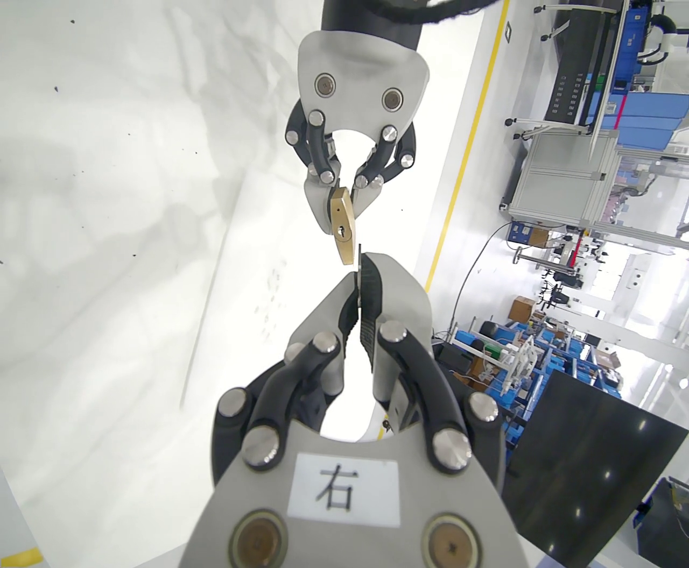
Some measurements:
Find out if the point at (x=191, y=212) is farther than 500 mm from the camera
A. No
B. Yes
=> A. No
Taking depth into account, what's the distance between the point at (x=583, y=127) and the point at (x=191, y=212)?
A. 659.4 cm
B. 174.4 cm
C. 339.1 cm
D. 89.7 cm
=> C. 339.1 cm
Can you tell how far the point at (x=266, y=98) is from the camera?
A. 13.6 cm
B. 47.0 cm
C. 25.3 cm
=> C. 25.3 cm
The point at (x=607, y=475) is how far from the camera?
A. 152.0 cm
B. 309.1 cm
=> A. 152.0 cm
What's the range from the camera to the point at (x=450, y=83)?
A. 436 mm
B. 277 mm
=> A. 436 mm
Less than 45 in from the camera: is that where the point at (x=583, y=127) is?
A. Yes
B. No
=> B. No
